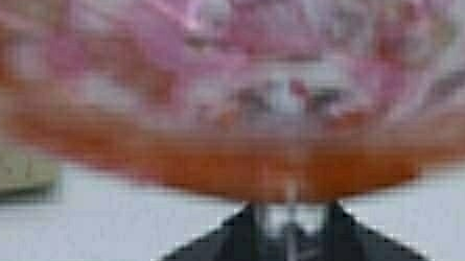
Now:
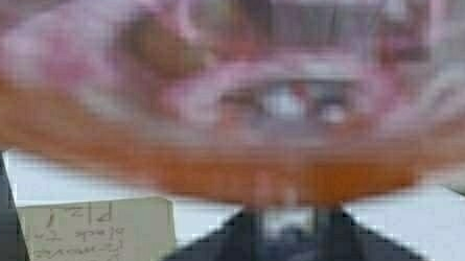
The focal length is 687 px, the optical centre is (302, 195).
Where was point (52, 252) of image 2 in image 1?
out of view
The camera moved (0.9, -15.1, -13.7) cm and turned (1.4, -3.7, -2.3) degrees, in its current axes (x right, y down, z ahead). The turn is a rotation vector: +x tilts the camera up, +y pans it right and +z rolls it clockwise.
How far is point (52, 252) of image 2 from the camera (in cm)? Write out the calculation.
Match in image 1: out of view, so can't triangulate
Depth by eye ≈ 81.5 cm
